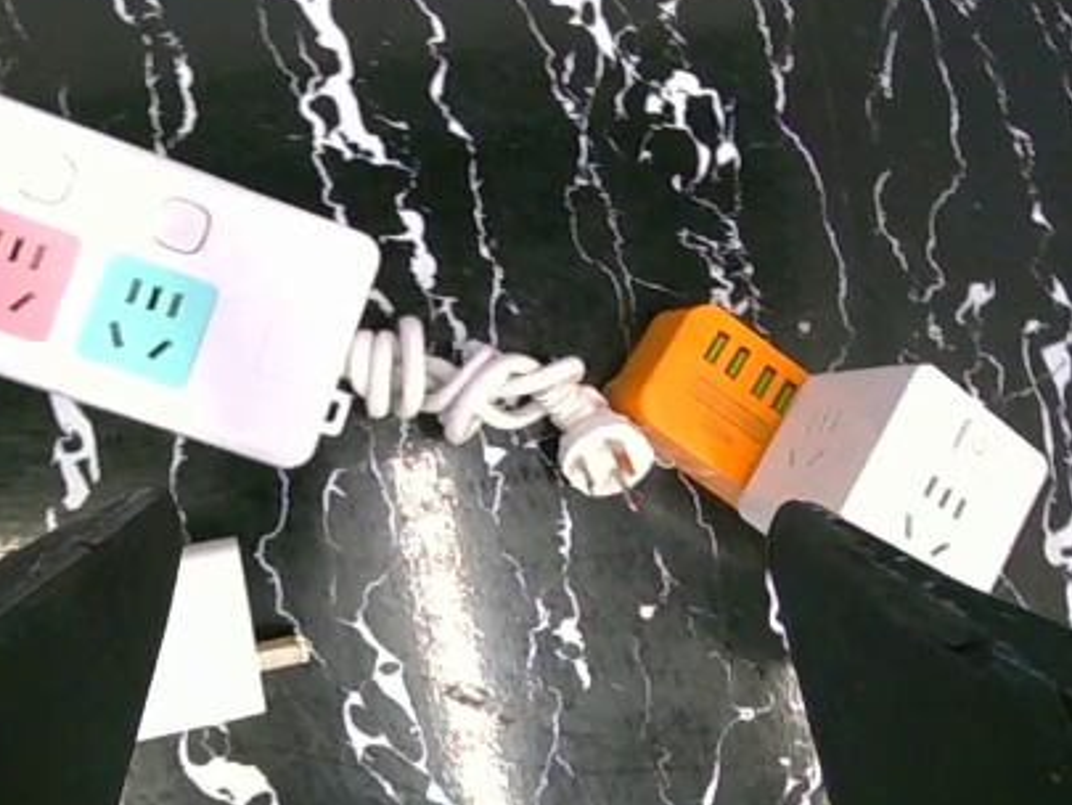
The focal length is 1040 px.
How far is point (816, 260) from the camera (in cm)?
40.5
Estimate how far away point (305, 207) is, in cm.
35.5
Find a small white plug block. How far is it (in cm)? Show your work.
Location: (893, 448)
Edges: (780, 431), (1036, 499)
Size in the image = sqrt((1036 - 780)**2 + (499 - 431)**2) = 265 px
Real size ~ 8.1 cm
Depth = focal length * real size / size in the image = 1040 * 8.1 / 265 = 31.8 cm
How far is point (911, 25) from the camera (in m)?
0.420
